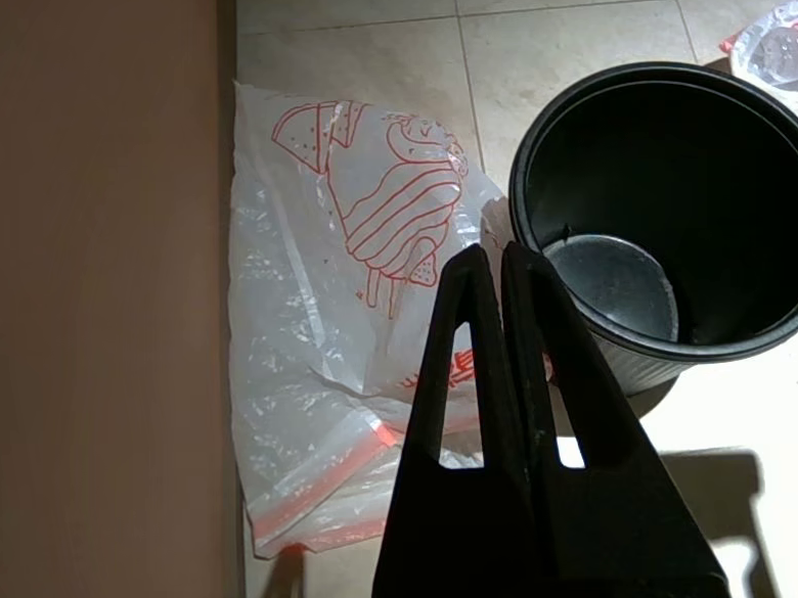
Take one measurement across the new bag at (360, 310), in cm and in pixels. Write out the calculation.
Actual size ≈ 42.1 cm
Endpoints: (350, 543), (370, 105)
Size in pixels = √((370 - 350)² + (543 - 105)²) = 438 px
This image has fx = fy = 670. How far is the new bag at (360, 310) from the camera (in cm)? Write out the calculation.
Distance from the camera = focal length · actual size / size in pixels = 670 · 42.1 / 438 = 64.4 cm
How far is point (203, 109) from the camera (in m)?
0.651
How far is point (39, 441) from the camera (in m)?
0.280
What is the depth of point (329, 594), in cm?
65.0
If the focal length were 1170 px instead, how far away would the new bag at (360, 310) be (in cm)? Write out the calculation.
Distance from the camera = focal length · actual size / size in pixels = 1170 · 42.1 / 438 = 112.5 cm
